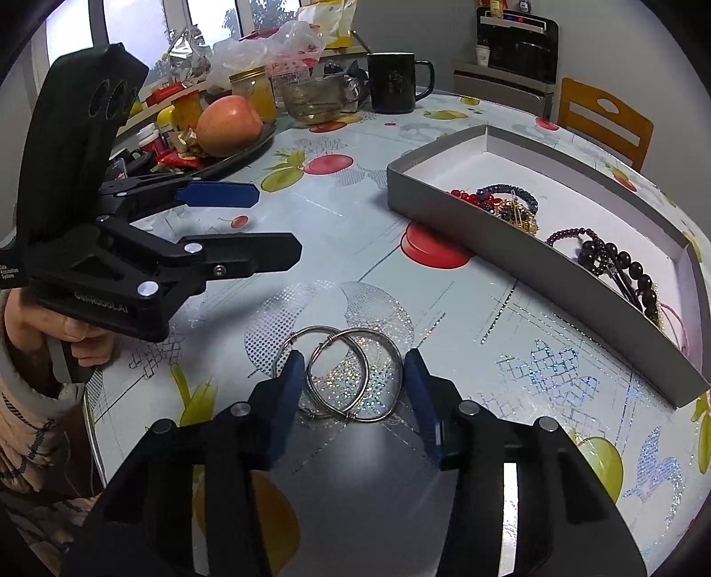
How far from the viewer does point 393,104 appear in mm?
381

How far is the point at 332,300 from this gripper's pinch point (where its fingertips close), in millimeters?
44

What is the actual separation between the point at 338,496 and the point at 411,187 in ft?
0.603

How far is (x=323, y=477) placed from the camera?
0.097 metres

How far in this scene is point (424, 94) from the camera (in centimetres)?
38.5

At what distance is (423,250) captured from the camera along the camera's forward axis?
0.579 feet

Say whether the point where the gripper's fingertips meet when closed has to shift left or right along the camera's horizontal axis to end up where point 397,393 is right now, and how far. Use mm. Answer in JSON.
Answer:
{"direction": "right", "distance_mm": 20}

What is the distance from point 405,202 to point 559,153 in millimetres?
203

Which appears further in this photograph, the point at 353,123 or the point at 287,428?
the point at 353,123

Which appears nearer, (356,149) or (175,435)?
(175,435)

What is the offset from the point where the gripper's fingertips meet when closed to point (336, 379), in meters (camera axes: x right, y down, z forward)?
(-0.009, 0.006, -0.003)

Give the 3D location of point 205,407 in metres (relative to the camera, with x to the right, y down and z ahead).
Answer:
(-0.077, 0.061, 0.120)

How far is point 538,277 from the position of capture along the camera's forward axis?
136 mm

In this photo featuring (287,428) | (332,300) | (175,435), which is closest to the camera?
(175,435)

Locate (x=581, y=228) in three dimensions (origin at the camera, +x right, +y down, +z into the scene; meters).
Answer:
(0.190, -0.052, 0.162)

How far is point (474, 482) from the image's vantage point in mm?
47

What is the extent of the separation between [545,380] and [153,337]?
17.2 cm

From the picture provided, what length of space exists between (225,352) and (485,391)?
0.139m

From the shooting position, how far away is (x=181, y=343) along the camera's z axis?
147mm

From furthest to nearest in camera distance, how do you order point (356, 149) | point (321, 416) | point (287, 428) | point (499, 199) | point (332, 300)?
point (356, 149) → point (499, 199) → point (332, 300) → point (321, 416) → point (287, 428)

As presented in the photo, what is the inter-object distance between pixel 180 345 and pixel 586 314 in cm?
25.1

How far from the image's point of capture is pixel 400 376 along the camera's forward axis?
0.124 m

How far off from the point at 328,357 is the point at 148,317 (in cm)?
8.8

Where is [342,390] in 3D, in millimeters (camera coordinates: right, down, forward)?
(-4, 47, 123)

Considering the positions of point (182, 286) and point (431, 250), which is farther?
point (431, 250)

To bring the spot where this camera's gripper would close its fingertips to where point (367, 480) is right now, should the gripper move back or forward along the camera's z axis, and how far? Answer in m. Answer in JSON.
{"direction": "back", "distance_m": 0.035}

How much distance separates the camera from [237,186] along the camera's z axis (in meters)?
0.174
